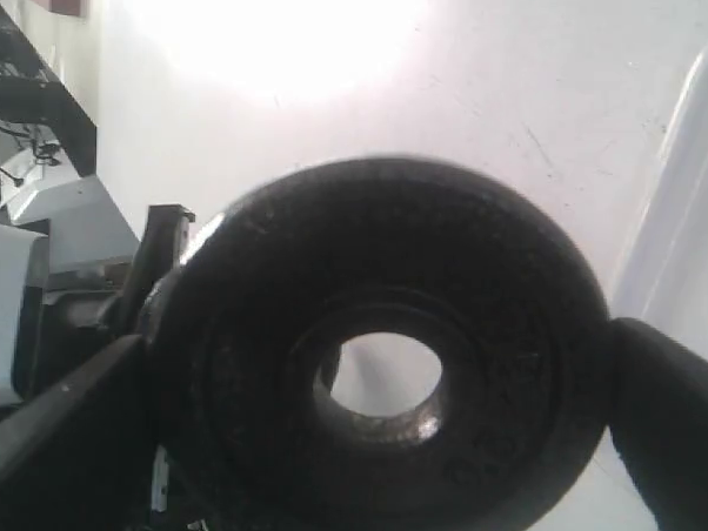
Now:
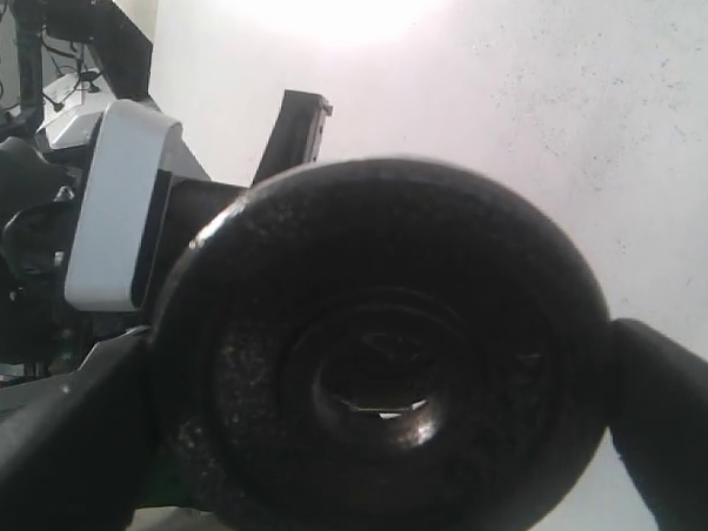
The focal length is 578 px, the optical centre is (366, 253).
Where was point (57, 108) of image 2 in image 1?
[17, 184]
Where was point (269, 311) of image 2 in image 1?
moved
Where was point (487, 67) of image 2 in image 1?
hidden
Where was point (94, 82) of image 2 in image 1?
[54, 156]
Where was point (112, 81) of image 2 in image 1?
[70, 155]
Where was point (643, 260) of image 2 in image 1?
hidden
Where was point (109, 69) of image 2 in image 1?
[65, 145]
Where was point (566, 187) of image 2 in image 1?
hidden
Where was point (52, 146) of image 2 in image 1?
[13, 222]
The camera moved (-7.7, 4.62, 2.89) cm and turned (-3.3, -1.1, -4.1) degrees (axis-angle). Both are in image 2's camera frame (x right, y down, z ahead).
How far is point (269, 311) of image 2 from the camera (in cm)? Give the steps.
Same point in image 1: it moved, so can't triangulate
Depth ≈ 9.9 cm
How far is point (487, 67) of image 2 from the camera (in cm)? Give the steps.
Same point in image 1: hidden, so can't triangulate
Depth ≈ 39.2 cm
